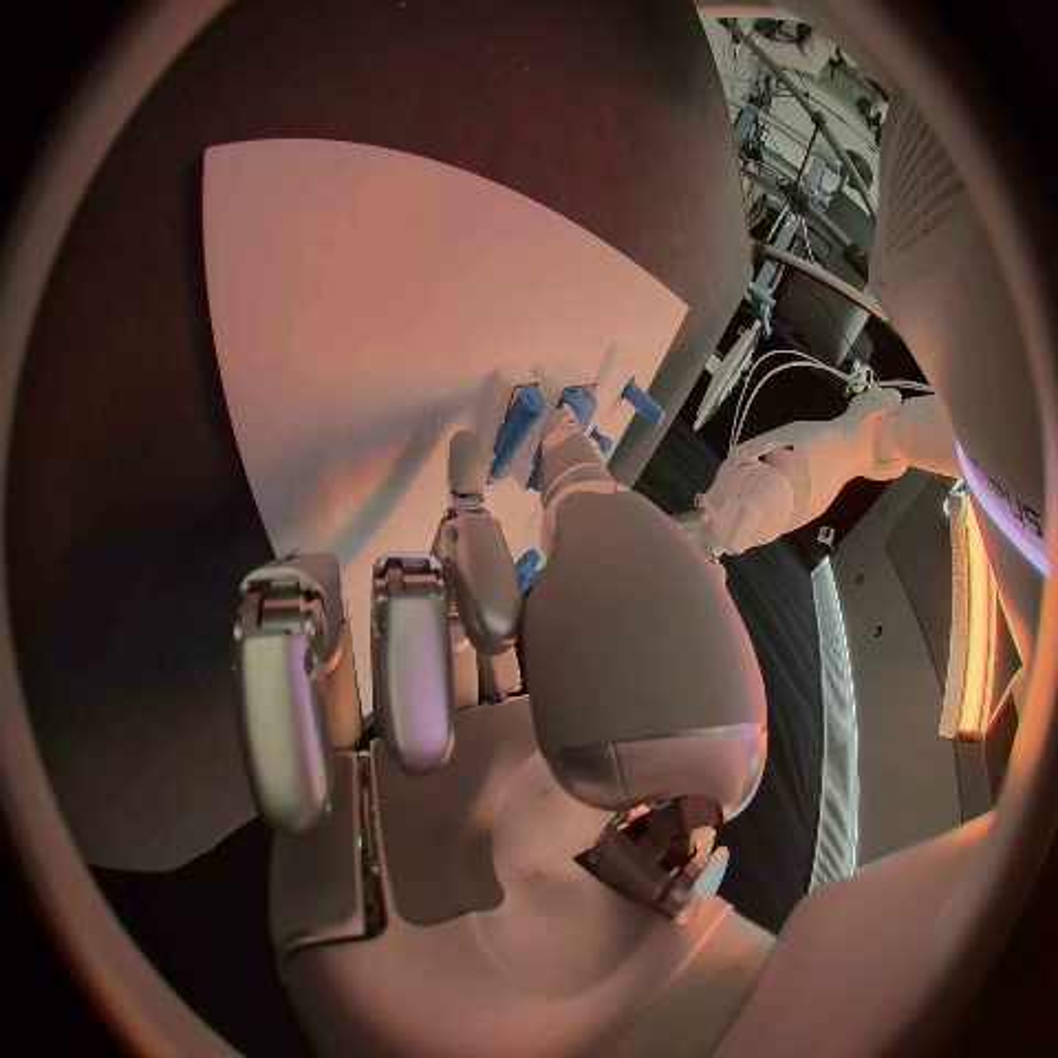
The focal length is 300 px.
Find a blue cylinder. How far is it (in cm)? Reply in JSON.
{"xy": [527, 408], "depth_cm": 13.6}
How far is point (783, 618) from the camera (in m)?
1.39
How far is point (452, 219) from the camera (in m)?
0.08
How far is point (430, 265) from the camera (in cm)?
8.3
